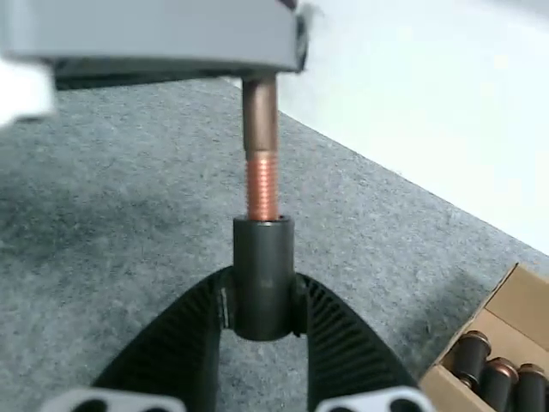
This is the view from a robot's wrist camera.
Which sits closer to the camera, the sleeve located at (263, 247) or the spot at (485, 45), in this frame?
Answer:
The sleeve located at (263, 247)
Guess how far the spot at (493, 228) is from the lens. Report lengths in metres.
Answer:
Around 0.432 metres
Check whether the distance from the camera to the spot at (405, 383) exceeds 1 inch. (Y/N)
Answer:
Y
